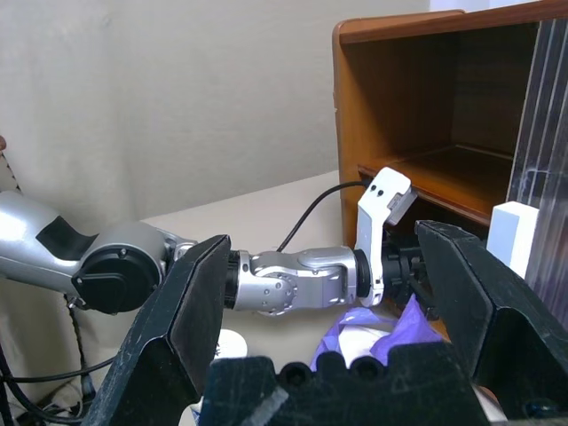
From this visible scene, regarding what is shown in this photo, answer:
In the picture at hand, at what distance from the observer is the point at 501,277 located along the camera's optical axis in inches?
2.86

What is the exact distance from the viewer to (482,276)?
0.073m

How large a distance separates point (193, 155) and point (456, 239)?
73.5 centimetres

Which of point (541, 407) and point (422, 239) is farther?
point (422, 239)

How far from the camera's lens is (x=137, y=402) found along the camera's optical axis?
0.061m

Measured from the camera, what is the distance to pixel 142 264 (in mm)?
261

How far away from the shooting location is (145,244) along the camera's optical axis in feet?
0.883

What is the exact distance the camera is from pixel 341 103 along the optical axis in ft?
1.048

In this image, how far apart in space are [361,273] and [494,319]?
8.93 inches

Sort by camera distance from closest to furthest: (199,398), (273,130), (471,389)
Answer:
(471,389), (199,398), (273,130)

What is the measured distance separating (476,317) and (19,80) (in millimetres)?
699

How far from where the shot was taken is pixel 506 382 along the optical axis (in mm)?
68

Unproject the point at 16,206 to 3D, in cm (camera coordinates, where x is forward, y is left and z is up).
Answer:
(27.4, 20.9, 0.6)

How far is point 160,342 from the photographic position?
65 mm

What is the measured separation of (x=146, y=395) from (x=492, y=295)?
6.8 cm

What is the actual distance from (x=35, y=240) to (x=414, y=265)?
30.0cm

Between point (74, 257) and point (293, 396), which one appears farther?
point (74, 257)

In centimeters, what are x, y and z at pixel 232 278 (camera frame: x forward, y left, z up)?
(27.5, 3.7, -5.0)

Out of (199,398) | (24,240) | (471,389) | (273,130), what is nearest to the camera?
(471,389)

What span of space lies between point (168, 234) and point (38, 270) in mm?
101

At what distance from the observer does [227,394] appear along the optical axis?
0.185 ft

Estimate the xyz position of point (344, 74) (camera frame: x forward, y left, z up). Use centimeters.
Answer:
(31.2, -5.8, 12.6)

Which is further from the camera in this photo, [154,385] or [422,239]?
[422,239]
